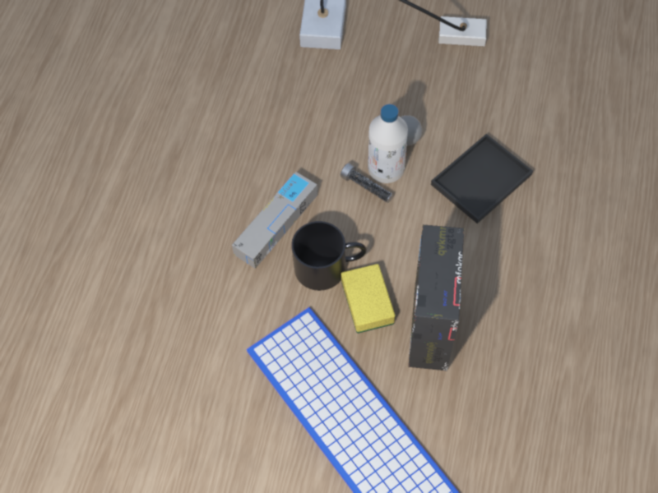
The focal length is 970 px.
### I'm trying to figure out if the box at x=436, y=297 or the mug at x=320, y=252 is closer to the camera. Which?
the box

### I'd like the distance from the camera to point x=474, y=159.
1.8 m

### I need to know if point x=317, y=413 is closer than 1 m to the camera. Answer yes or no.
no

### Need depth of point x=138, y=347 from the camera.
1.6 m

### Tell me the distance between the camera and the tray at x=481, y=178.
1.8 m

